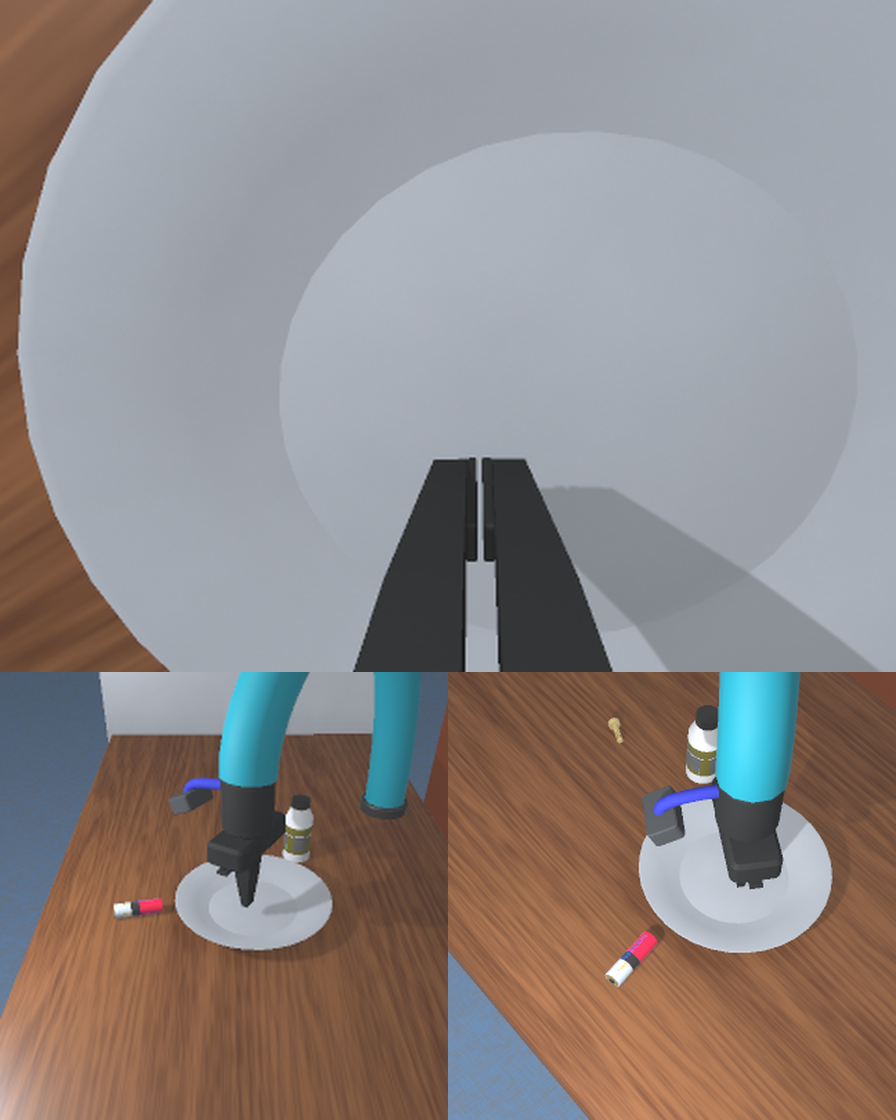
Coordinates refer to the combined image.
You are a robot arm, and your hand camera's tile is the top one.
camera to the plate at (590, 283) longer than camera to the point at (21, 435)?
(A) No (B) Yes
(A)
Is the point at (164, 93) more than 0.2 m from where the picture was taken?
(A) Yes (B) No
(B)
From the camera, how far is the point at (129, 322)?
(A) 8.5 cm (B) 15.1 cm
(B)
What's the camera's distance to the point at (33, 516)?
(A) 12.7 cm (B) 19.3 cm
(B)
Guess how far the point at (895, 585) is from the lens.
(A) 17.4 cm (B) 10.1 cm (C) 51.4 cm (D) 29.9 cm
(A)
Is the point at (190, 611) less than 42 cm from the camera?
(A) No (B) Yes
(B)
